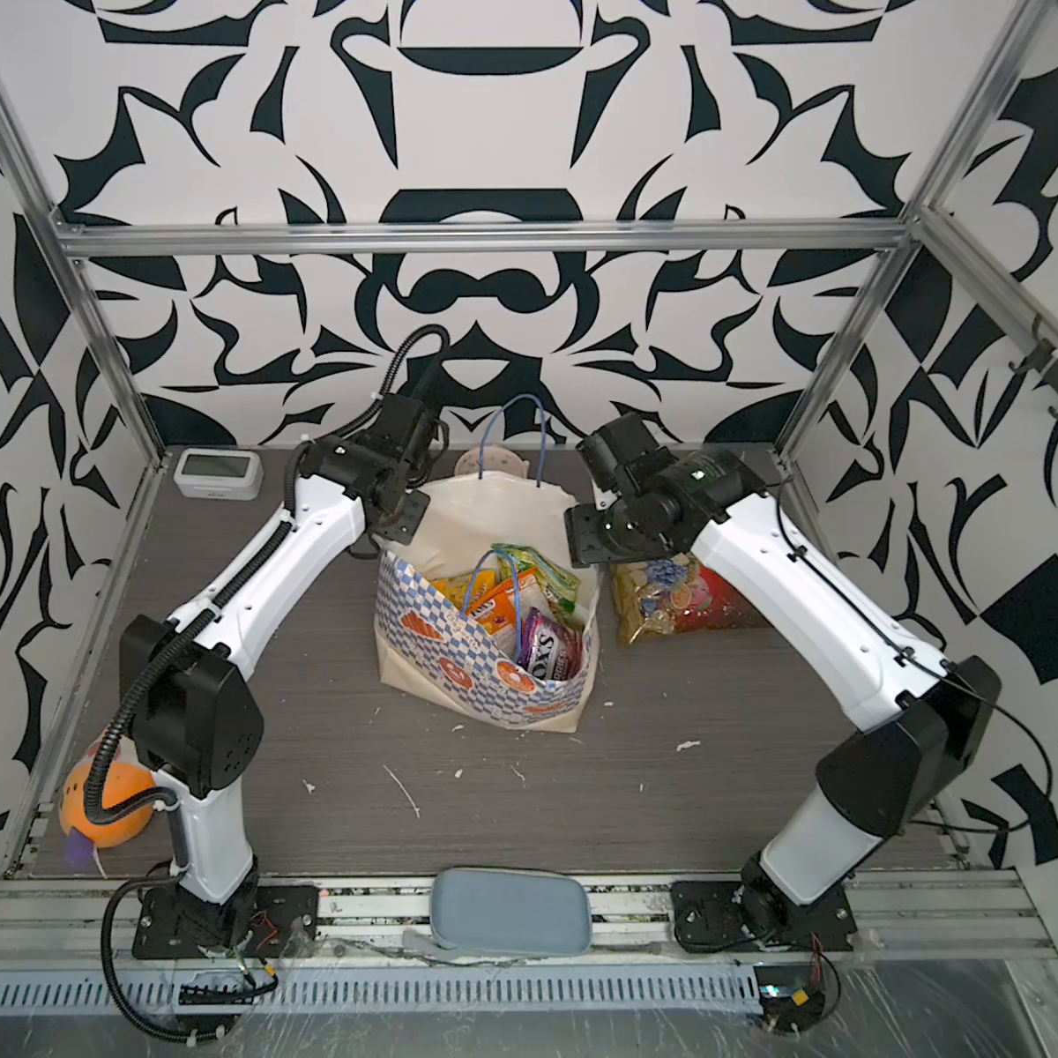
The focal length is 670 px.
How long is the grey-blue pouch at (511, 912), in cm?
18.3
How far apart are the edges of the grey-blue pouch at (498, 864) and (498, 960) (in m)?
0.09
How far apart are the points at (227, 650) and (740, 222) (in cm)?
91.3
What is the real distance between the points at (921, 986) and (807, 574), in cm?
56.5
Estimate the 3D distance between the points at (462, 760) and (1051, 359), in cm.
80.2
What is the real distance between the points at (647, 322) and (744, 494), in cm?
64.1
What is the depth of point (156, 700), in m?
0.50
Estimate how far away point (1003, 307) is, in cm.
76.9
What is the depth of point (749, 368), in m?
1.15
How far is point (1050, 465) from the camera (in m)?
0.74
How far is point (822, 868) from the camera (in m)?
0.59
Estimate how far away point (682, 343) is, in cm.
112.0
